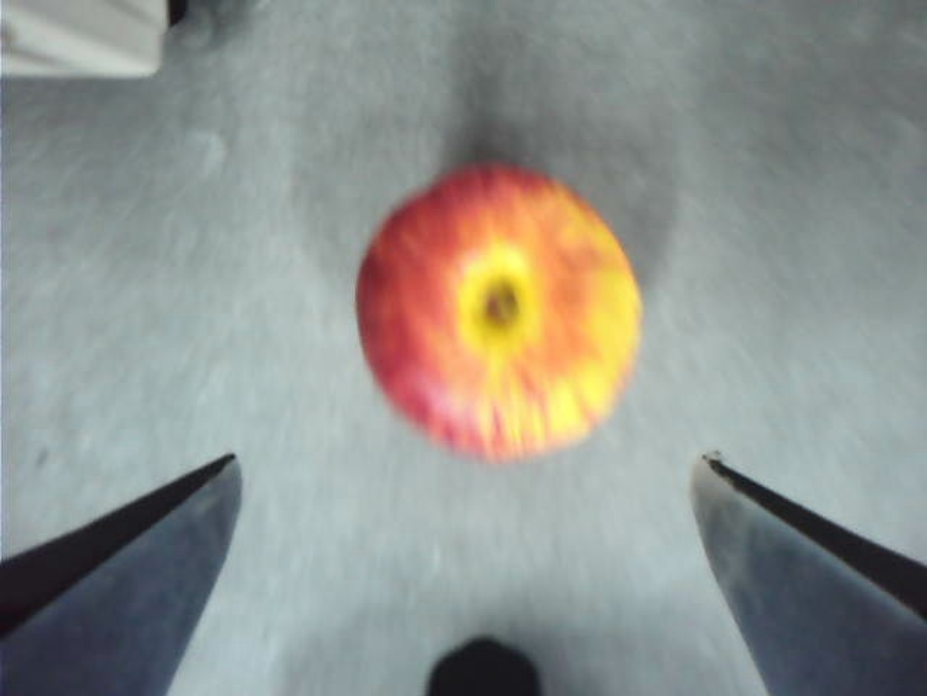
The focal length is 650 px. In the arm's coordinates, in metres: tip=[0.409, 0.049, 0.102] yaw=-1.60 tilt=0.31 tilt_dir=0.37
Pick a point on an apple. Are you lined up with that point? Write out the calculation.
Apple: pixel (500, 308)
Where the gripper would land: (487, 442)
Offset right in the picture ≈ 0.003 m
Offset up in the picture ≈ 0.033 m
Picture right, in the arm's axes = (cos(yaw), sin(yaw)) = (cos(-1.60), sin(-1.60)) = (-0.029, -1.000)
Picture up, in the arm's axes = (-sin(yaw), cos(yaw)) = (1.000, -0.029)
Move = offset right × picture right + offset up × picture up = 0.003 × (-0.029, -1.000) + 0.033 × (1.000, -0.029) = (0.033, -0.004) m
Target = tip + move = (0.409, 0.049) + (0.033, -0.004) = (0.442, 0.045) m
Distance to move = √(0.033² + (-0.004)²) = 0.033 m
Lined up (within 0.02 m)? 0.033 ≥ 0.02, so no
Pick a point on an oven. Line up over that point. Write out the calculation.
Oven: pixel (80, 35)
Where the gripper would land: (487, 442)
Offset right in the picture ≈ -0.104 m
Offset up in the picture ≈ 0.099 m
Picture right, in the arm's axes = (cos(yaw), sin(yaw)) = (cos(-1.60), sin(-1.60)) = (-0.029, -1.000)
Picture up, in the arm's axes = (-sin(yaw), cos(yaw)) = (1.000, -0.029)
Move = offset right × picture right + offset up × picture up = -0.104 × (-0.029, -1.000) + 0.099 × (1.000, -0.029) = (0.102, 0.101) m
Target = tip + move = (0.409, 0.049) + (0.102, 0.101) = (0.511, 0.150) m
Distance to move = √(0.102² + 0.101²) = 0.144 m
Already lined up (within 0.02 m)? 0.144 ≥ 0.02, so no
